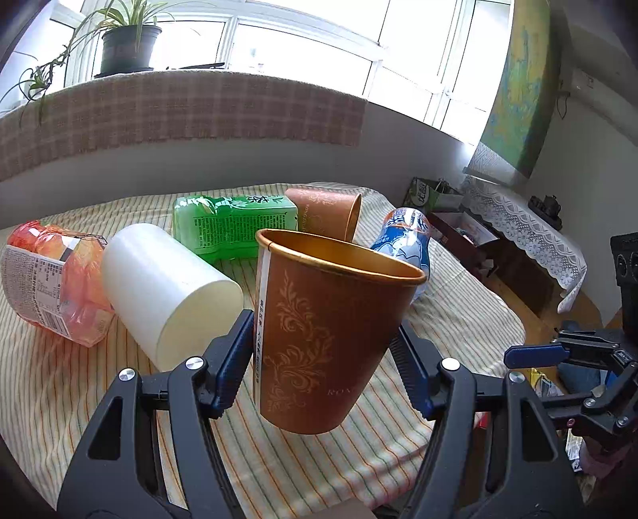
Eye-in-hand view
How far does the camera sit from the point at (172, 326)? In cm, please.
About 10.1 centimeters from the camera.

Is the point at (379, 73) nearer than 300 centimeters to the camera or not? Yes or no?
Yes.

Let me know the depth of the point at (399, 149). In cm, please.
It's roughly 64.7 centimeters from the lens.

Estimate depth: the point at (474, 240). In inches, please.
About 30.4 inches.

